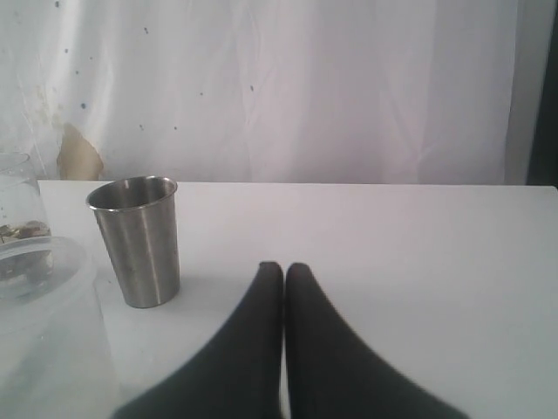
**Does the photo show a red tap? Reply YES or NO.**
NO

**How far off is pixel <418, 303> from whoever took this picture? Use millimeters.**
409 mm

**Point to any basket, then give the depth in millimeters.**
basket not visible

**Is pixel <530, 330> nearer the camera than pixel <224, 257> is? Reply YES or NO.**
YES

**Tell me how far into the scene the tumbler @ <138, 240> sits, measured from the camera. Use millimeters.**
384 mm

